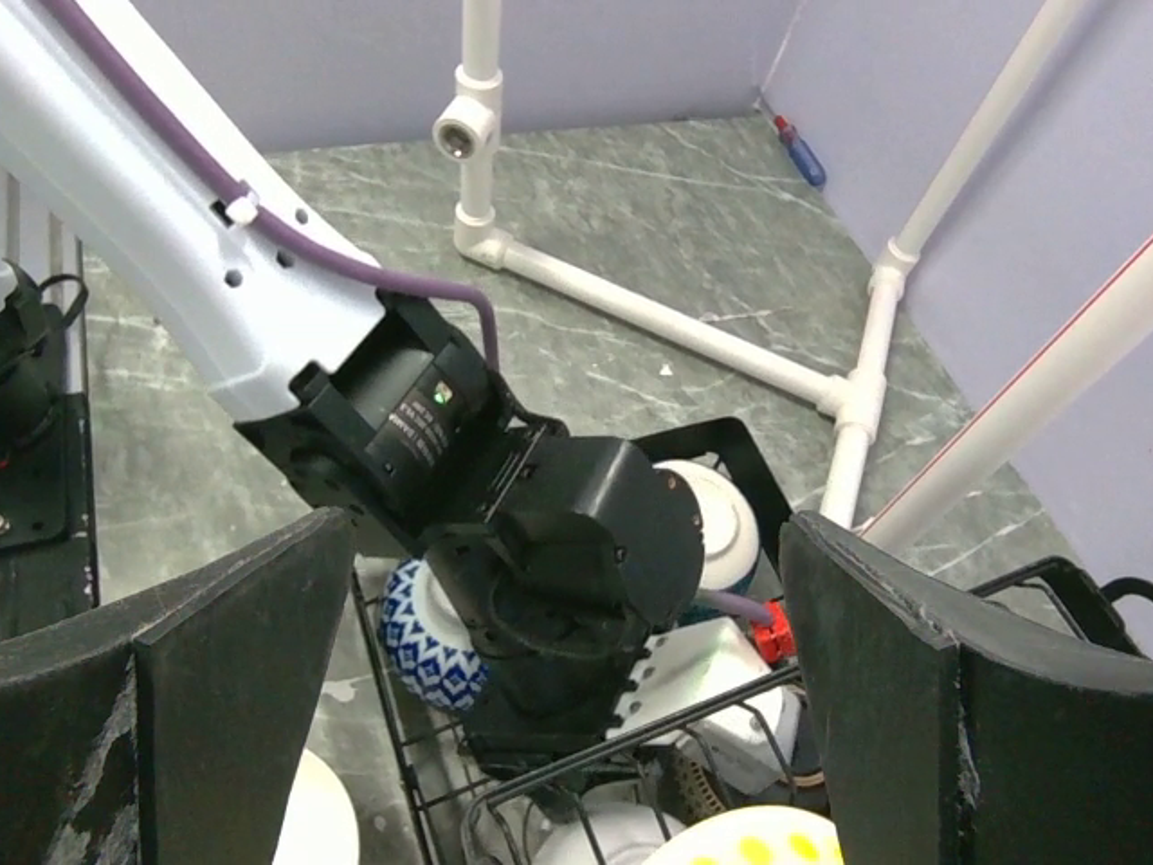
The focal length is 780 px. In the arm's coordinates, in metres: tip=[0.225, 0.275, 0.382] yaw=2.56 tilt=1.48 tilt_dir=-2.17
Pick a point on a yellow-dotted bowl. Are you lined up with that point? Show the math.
Yellow-dotted bowl: pixel (764, 828)
Where the gripper would land if lowered straight down: (472, 826)
Offset right in the picture ≈ 0.075 m
Offset up in the picture ≈ -0.036 m
Picture right, in the arm's axes = (cos(yaw), sin(yaw)) = (cos(2.56), sin(2.56)) = (-0.836, 0.549)
Picture up, in the arm's axes = (-sin(yaw), cos(yaw)) = (-0.549, -0.836)
Move = offset right × picture right + offset up × picture up = 0.075 × (-0.836, 0.549) + (-0.036) × (-0.549, -0.836) = (-0.043, 0.071) m
Goal = tip + move = (0.225, 0.275) + (-0.043, 0.071) = (0.182, 0.346) m
Distance to move = √((-0.043)² + 0.071²) = 0.083 m
Lined up (within 0.02 m)? 0.083 ≥ 0.02, so no
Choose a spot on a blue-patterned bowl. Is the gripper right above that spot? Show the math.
Blue-patterned bowl: pixel (426, 638)
Where the gripper would land if lowered straight down: (472, 826)
Offset right in the picture ≈ -0.037 m
Offset up in the picture ≈ 0.086 m
Picture right, in the arm's axes = (cos(yaw), sin(yaw)) = (cos(2.56), sin(2.56)) = (-0.836, 0.549)
Picture up, in the arm's axes = (-sin(yaw), cos(yaw)) = (-0.549, -0.836)
Move = offset right × picture right + offset up × picture up = -0.037 × (-0.836, 0.549) + 0.086 × (-0.549, -0.836) = (-0.016, -0.092) m
Goal = tip + move = (0.225, 0.275) + (-0.016, -0.092) = (0.209, 0.183) m
Distance to move = √((-0.016)² + (-0.092)²) = 0.093 m
Lined up (within 0.02 m)? 0.093 ≥ 0.02, so no
